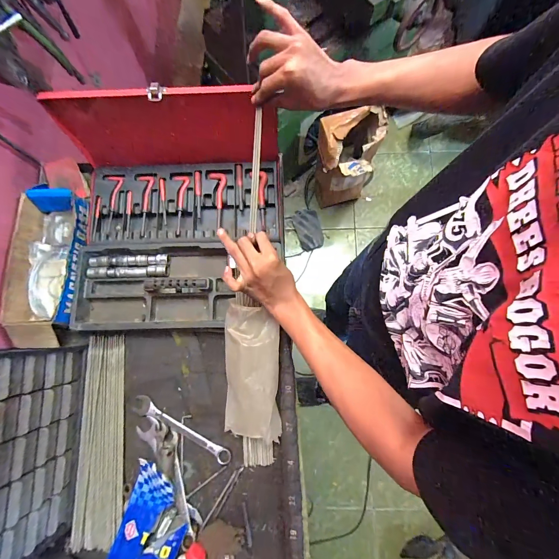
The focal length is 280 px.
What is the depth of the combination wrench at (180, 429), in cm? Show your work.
Edges: (135, 400), (229, 462)
True span across the view ≈ 20.0 cm
Apparent span = √((229 - 135)² + (462 - 400)²) = 113 px
Distance from the camera = focal length · true span / apparent span = 280 · 20.0 / 113 = 49.6 cm
